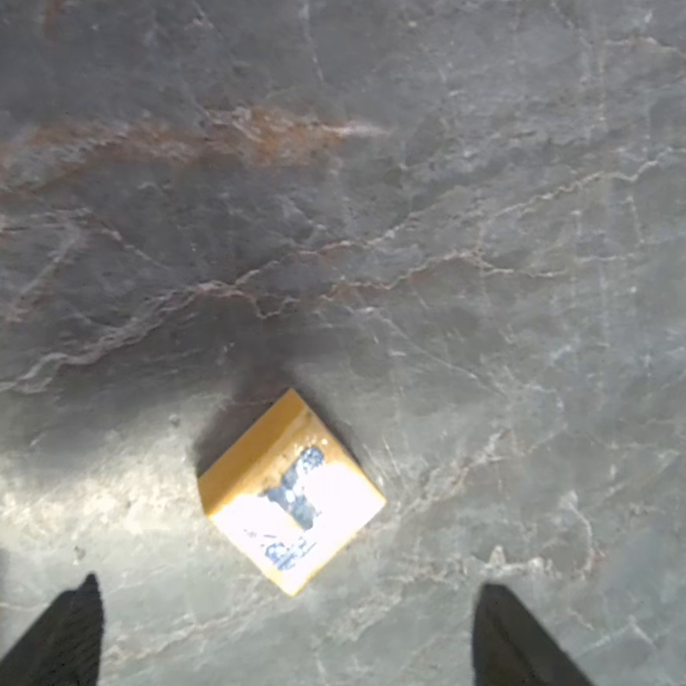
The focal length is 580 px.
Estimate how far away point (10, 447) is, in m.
0.122
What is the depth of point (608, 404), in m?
0.158
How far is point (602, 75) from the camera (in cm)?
13.8
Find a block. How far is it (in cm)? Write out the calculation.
Pixel: (289, 496)
Edges: (238, 440), (341, 547)
Size in the image = sqrt((341 - 238)^2 + (547 - 440)^2) = 149 px
Real size ≈ 3.2 cm
Distance = focal length * real size / size in the image = 580 * 3.2 / 149 = 12.5 cm
